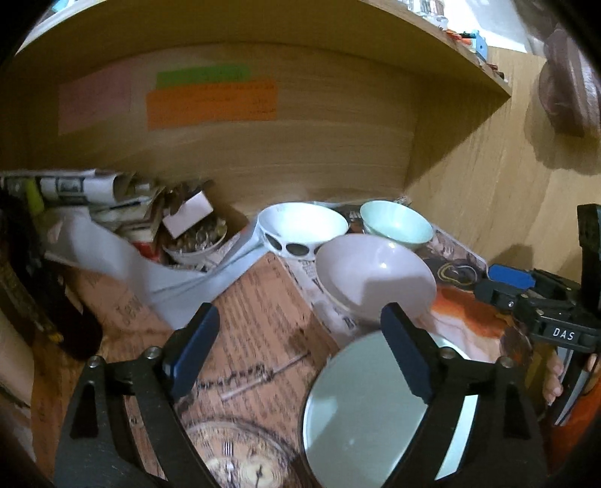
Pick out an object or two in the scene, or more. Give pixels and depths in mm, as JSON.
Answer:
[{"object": "newspaper-lined shelf", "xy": [255, 300], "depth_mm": 286}]

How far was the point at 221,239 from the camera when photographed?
324 millimetres

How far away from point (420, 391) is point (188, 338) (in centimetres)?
8.9

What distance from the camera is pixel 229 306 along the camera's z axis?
0.272m

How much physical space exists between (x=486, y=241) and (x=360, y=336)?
297mm

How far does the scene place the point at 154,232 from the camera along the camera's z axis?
26.4cm

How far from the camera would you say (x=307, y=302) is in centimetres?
28.8

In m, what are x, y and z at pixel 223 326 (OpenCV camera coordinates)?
(-0.090, 0.098, 0.246)

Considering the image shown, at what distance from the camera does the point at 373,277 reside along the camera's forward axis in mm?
321

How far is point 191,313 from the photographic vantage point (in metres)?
0.252

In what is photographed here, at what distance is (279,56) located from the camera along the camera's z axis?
10.63 inches

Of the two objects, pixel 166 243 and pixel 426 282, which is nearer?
pixel 426 282

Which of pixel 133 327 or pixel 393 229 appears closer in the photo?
pixel 133 327

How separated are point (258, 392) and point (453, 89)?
22.14 inches

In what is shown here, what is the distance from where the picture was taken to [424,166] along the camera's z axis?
1.418ft

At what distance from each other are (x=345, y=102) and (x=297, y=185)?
0.179 m

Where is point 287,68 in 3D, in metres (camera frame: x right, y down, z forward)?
(-0.019, -0.272, 0.287)
